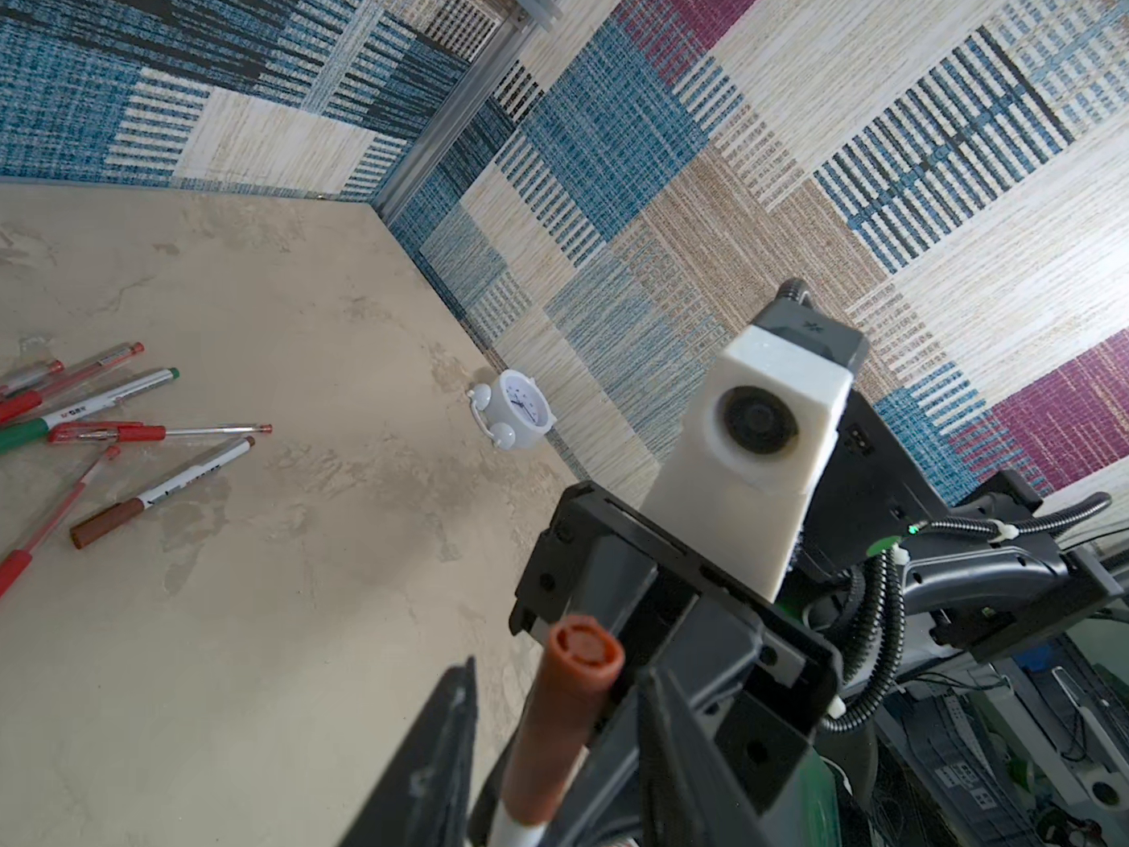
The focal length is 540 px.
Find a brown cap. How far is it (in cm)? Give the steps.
Location: (584, 654)
Endpoints: (524, 710), (591, 731)
Apparent size = √((591 − 524)² + (731 − 710)²) = 70 px
Actual size ≈ 1.1 cm
Distance from the camera = focal length × actual size / apparent size = 540 × 1.1 / 70 = 8.5 cm
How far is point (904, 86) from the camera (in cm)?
63.8
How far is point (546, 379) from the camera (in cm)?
89.4
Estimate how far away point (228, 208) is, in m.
0.614
